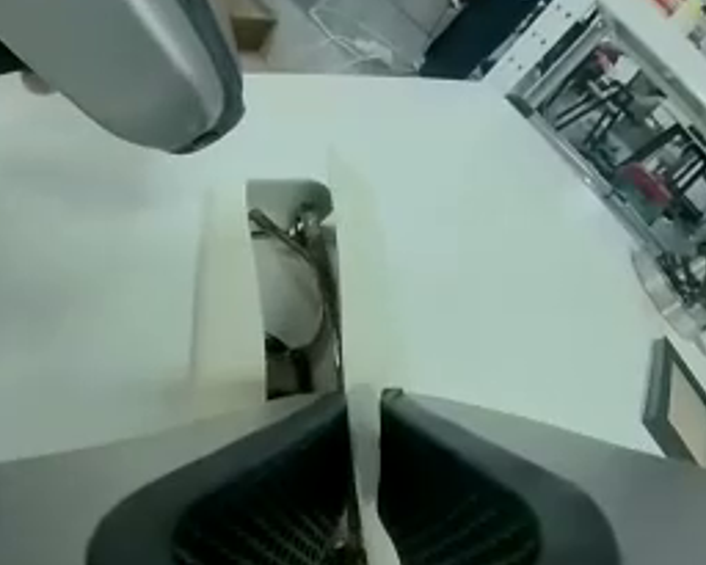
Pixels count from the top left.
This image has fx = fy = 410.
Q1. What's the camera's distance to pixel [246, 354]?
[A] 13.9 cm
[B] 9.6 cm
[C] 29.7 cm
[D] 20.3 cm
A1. [A]

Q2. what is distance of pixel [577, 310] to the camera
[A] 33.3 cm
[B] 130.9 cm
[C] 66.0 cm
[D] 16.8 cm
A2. [A]

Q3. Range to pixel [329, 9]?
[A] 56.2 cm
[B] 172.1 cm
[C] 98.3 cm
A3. [B]

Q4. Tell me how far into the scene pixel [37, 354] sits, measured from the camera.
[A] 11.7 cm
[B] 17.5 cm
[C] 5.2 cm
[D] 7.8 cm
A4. [A]

